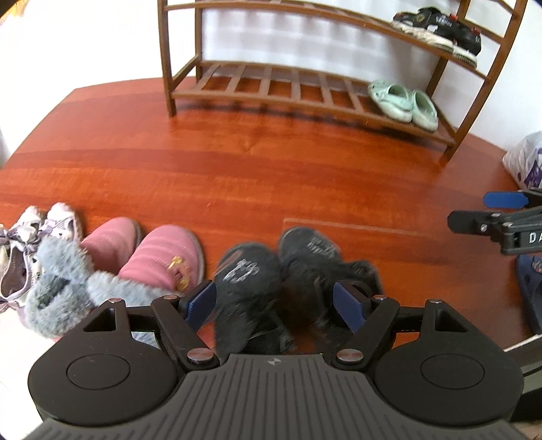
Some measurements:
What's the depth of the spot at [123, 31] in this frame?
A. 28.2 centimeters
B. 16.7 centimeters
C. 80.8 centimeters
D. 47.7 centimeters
D
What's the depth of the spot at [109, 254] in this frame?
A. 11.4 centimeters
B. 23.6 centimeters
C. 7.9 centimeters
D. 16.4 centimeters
B
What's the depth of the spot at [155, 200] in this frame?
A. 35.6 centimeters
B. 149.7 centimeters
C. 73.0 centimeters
A
